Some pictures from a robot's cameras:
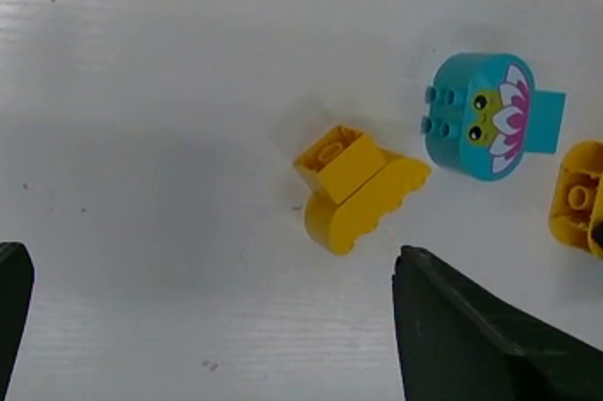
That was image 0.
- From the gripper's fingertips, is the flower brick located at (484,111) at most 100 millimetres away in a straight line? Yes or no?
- No
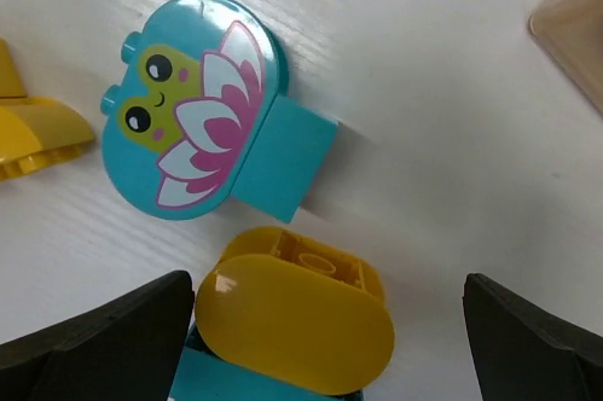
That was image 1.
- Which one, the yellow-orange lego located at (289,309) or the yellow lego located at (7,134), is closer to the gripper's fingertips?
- The yellow-orange lego
